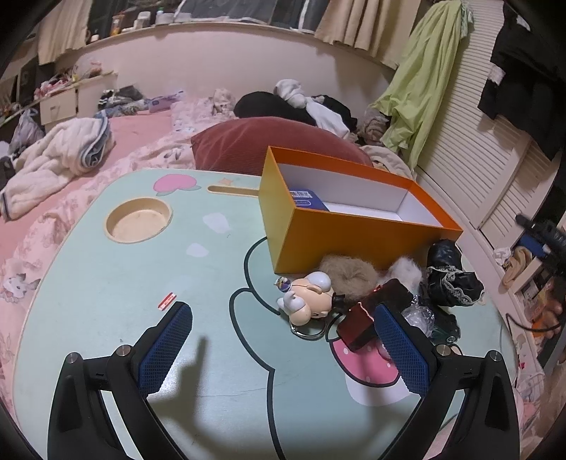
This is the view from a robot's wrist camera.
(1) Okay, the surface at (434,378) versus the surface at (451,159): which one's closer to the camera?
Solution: surface at (434,378)
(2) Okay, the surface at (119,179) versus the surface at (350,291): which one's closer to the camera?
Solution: surface at (350,291)
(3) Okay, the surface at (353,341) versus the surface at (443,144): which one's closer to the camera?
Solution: surface at (353,341)
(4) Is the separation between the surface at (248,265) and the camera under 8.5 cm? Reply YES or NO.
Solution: NO
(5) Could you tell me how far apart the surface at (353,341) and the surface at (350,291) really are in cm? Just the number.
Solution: 3.9
